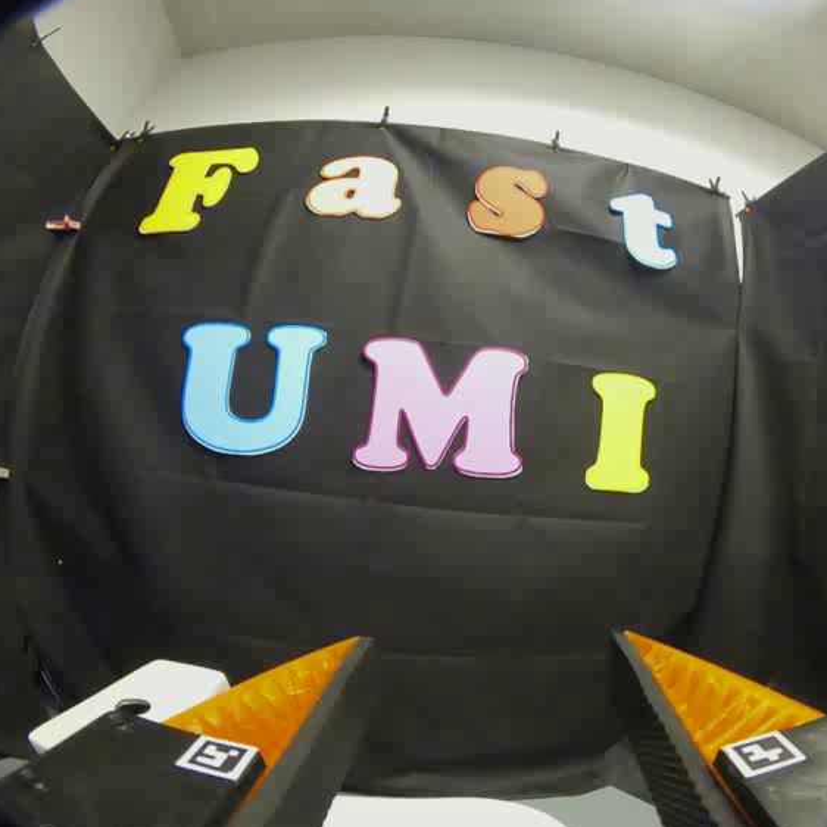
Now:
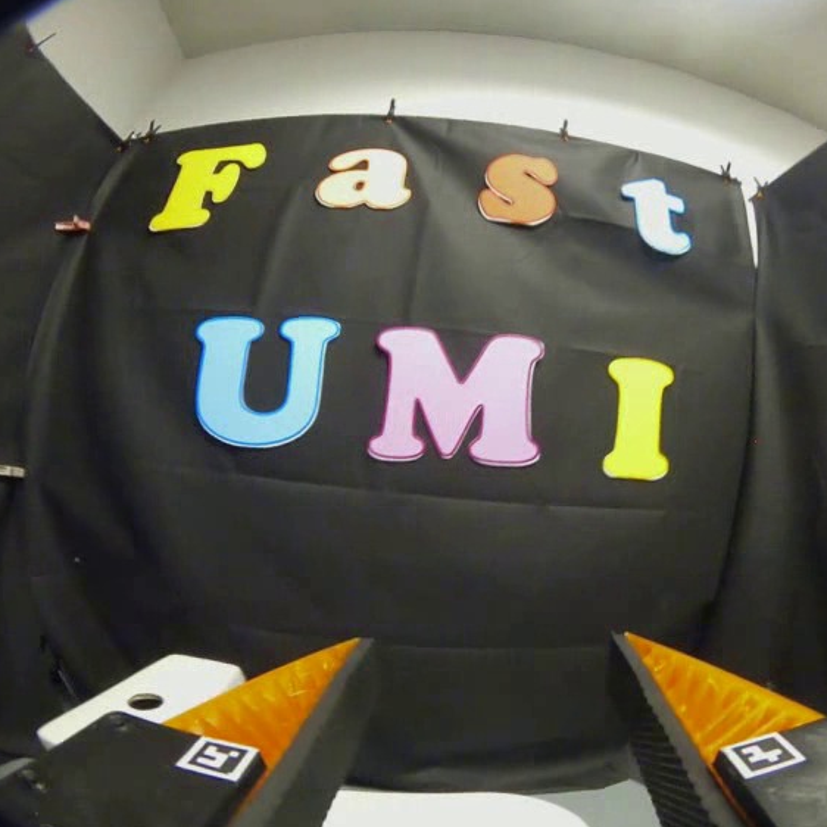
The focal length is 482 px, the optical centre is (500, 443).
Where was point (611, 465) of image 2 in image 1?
[593, 478]
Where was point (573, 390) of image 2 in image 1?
[556, 404]
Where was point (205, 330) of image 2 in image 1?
[192, 335]
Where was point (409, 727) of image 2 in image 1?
[391, 734]
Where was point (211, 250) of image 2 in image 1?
[200, 255]
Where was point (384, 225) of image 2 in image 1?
[374, 234]
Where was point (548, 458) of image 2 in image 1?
[530, 470]
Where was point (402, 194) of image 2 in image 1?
[392, 204]
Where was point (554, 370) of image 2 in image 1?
[538, 383]
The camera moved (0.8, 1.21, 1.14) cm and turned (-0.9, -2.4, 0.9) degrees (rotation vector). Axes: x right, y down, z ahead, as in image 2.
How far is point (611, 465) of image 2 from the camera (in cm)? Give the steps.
In image 1: (593, 478)
Lens distortion: small
Without the rotation = (593, 478) rotated by (0.9, 2.4, -0.9) degrees = (615, 469)
Shift in x = 615 − 611 = 4 px, too small to triangulate
Estimated depth ≈ 104.5 cm
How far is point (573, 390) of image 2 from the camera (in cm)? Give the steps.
In image 1: (556, 404)
Lens distortion: too large to triangulate
Estimated depth ≈ 105.0 cm
